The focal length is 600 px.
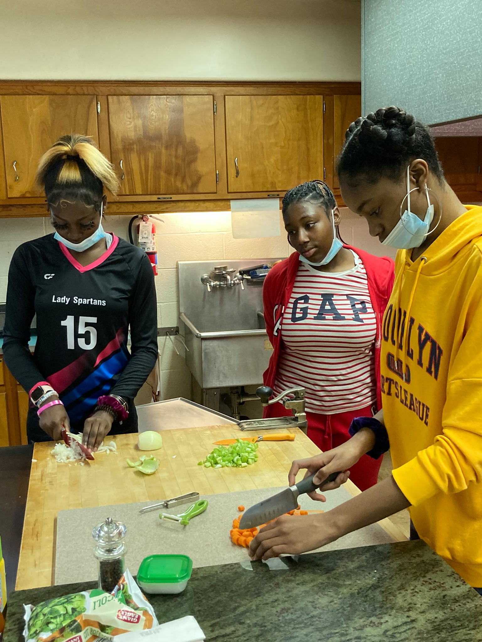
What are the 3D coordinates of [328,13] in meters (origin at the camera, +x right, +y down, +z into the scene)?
(0.52, -1.83, 3.56)

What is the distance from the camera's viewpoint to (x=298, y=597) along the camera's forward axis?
0.90m

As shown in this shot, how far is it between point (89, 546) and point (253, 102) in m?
2.85

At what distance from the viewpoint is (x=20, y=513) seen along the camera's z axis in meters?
1.37

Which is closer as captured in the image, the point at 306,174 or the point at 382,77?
the point at 382,77

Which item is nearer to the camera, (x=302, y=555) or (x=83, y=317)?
(x=302, y=555)

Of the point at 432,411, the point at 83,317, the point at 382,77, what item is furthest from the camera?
the point at 382,77

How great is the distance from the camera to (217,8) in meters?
3.42

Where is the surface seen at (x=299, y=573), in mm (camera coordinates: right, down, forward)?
(95, 407, 968)

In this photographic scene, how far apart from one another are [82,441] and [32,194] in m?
2.06

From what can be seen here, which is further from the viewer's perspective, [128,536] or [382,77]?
[382,77]

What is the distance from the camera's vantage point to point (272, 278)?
2.16 m

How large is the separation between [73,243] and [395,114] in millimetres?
1055

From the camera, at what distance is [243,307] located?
385 centimetres

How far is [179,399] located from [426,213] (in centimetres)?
142

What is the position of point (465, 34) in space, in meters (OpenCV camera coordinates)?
(0.75, -0.96, 2.01)

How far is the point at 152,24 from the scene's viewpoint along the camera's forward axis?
3.36 m

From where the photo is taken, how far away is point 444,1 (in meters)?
2.12

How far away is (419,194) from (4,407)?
2.80 metres

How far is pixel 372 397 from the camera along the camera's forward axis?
6.73 ft

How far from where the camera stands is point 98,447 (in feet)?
5.41

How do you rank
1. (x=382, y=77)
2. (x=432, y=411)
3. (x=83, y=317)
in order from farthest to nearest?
(x=382, y=77)
(x=83, y=317)
(x=432, y=411)

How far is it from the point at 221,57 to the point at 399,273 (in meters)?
2.71
